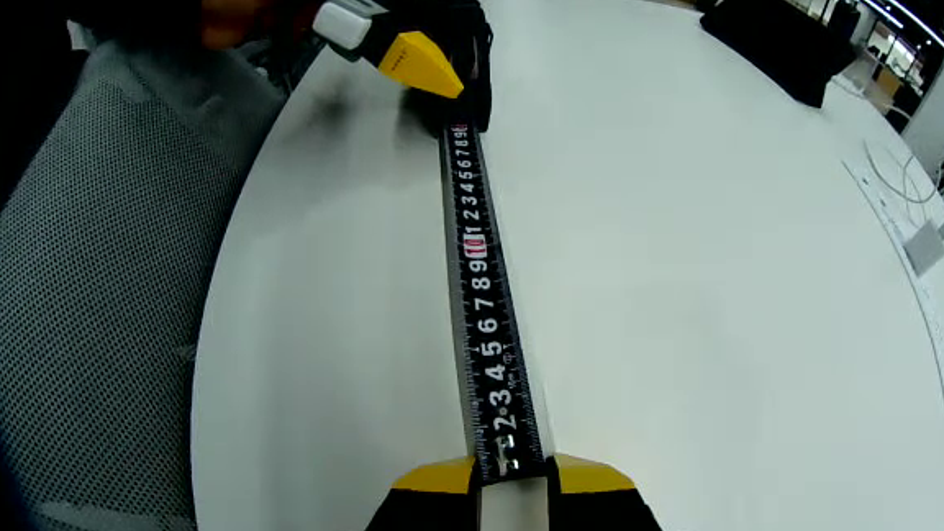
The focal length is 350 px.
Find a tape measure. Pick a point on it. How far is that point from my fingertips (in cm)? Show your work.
Where the fingertips would meet: at (513, 454), depth ≈ 12.5 cm
Tape measure: at (492, 371), depth ≈ 13.1 cm
Ahead = object depth - fingertip depth = 13.1 - 12.5 = 0.6 cm
Right of the fingertips ≈ -0.8 cm
Down from the fingertips ≈ -3.3 cm
Straight-line distance = √(ahead² + right² + down²) = √(0.6² + (-0.8)² + (-3.3)²) = 3.4 cm
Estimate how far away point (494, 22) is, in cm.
32.3
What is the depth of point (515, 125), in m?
0.215
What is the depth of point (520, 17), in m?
0.332
